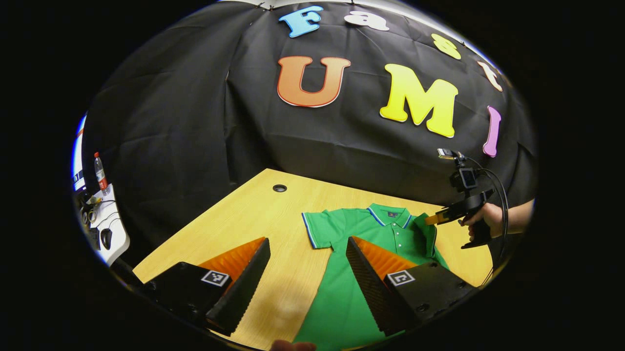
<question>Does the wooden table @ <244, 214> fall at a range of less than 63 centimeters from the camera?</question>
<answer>yes</answer>
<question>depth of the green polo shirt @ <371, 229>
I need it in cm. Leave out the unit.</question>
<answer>40.2</answer>
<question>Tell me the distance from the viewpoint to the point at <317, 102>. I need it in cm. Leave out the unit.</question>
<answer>55.8</answer>
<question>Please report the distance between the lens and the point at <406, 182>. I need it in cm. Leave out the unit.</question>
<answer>57.8</answer>
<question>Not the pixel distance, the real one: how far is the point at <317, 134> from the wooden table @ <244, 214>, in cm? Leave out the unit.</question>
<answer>43.4</answer>
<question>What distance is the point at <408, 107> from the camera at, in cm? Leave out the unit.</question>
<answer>46.0</answer>
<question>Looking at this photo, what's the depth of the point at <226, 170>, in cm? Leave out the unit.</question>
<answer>67.2</answer>
